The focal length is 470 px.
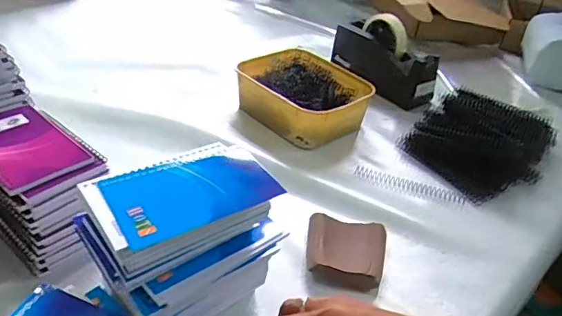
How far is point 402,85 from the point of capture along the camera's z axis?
0.848 m

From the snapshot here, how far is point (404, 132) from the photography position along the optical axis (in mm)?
747

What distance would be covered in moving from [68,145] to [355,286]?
0.329 m

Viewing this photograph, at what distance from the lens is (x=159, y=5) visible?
123.1 cm

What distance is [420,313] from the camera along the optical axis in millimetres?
489

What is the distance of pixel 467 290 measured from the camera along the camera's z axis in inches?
20.47

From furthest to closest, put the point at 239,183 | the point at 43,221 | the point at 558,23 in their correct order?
the point at 558,23 → the point at 43,221 → the point at 239,183

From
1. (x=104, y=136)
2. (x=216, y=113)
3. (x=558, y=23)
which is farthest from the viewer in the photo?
(x=558, y=23)

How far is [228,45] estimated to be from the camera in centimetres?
124.4

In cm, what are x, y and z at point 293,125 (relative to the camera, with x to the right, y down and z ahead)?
(1.9, -4.8, 68.8)

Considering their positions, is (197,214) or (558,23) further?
(558,23)

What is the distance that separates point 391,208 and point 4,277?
1.478 ft

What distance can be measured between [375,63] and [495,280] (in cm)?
46.5

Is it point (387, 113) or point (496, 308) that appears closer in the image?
point (496, 308)

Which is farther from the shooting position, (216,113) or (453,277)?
(216,113)

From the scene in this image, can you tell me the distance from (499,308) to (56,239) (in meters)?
0.471

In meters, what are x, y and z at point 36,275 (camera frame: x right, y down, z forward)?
(-0.245, 0.118, 0.472)

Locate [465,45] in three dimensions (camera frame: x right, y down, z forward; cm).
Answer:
(43.3, -26.5, 110.7)

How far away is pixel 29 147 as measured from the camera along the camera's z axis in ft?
1.539

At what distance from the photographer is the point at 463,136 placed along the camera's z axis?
0.701m

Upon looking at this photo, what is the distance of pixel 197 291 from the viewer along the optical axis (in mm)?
385

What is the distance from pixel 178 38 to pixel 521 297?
3.383 ft

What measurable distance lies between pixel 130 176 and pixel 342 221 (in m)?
0.291
